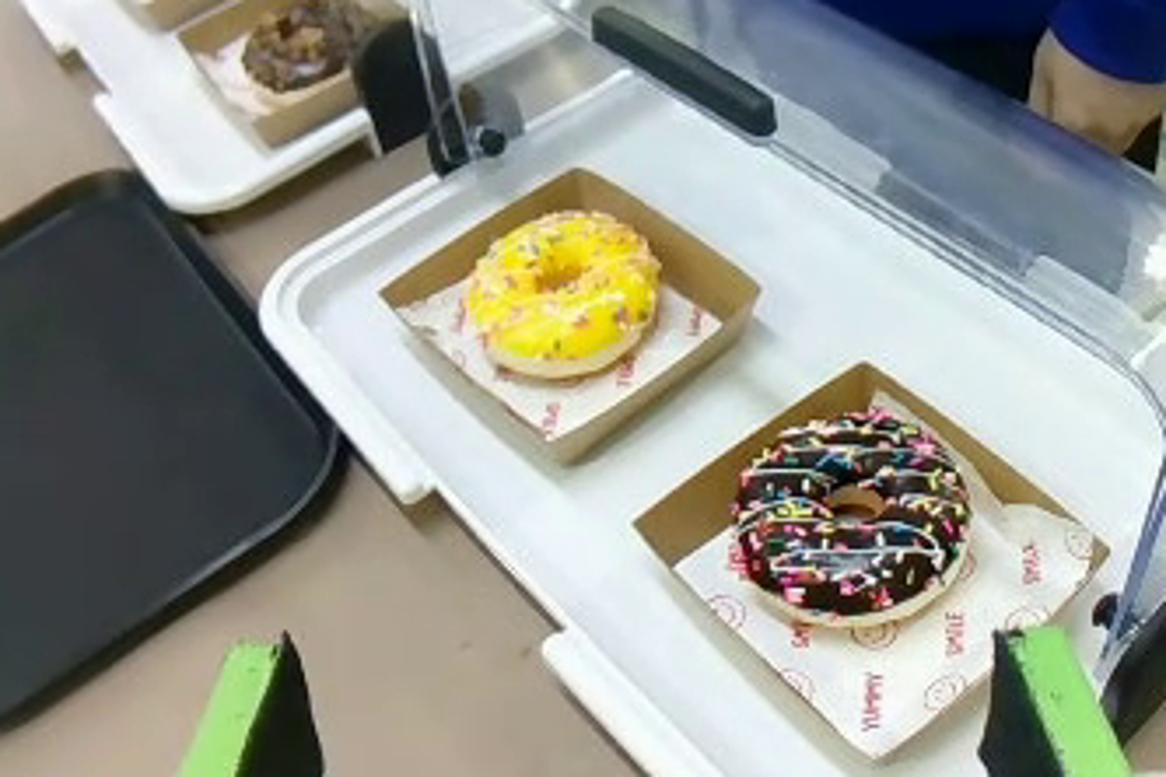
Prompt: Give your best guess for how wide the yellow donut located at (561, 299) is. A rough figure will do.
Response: 4 in.

